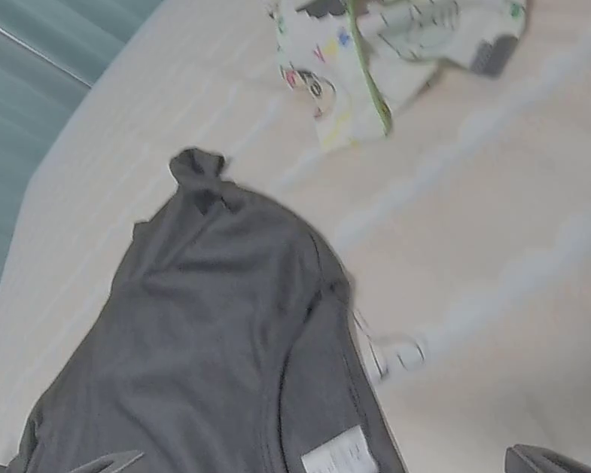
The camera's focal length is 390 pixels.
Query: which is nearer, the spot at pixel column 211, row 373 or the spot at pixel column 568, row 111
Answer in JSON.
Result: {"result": "spot at pixel column 568, row 111"}
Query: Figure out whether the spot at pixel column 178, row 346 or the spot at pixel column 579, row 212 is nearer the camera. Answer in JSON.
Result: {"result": "spot at pixel column 579, row 212"}
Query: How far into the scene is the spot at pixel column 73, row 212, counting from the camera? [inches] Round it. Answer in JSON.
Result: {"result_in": 25}
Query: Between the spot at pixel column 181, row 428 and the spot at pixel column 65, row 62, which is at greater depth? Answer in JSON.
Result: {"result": "spot at pixel column 65, row 62"}
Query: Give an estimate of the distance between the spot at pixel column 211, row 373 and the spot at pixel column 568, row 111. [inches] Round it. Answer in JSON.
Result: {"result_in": 10}
